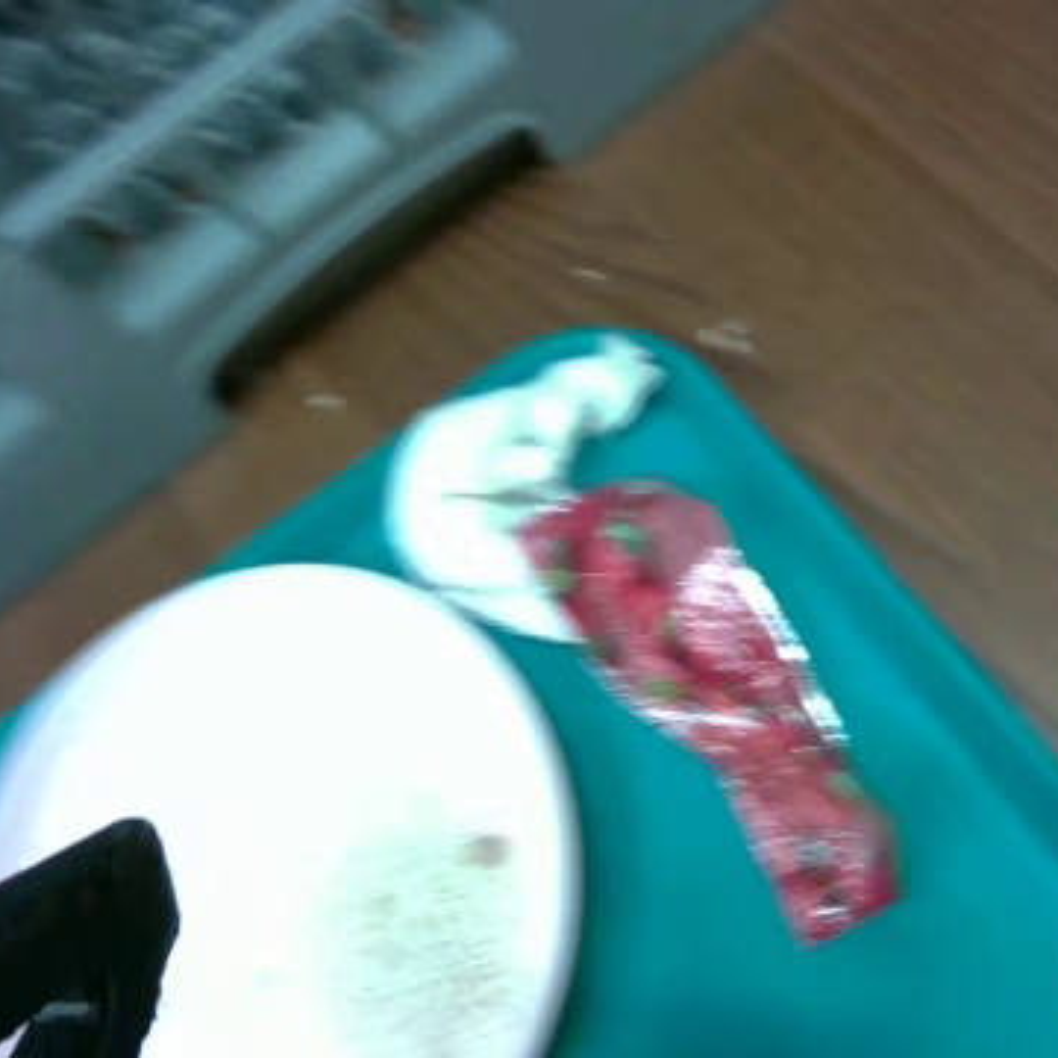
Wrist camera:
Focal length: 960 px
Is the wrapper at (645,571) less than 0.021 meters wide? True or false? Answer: false
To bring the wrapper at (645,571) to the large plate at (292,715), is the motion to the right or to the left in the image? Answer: left
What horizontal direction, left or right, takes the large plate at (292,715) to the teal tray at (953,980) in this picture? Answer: right
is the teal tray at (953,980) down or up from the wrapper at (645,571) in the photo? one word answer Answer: down
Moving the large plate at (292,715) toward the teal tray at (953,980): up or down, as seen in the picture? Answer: down
